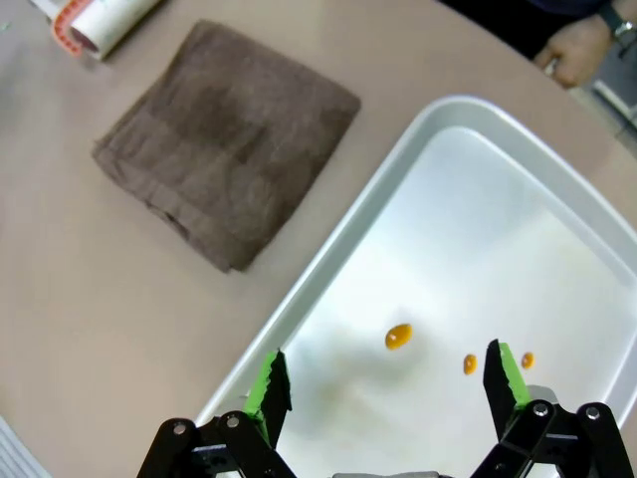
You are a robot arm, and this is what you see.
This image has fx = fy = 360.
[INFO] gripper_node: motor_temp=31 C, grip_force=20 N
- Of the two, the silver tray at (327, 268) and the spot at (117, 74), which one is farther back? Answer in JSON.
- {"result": "spot at (117, 74)"}
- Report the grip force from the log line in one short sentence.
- The grip force is 20 N.
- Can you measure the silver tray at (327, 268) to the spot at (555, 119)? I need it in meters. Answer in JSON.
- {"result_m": 0.244}
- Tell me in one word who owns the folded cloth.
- Unknown
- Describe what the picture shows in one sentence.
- A two-fingered gripper with green-edged black fingers is held over a silver tray with a few orange-brown drops on it, beside a folded brown cloth on a table.
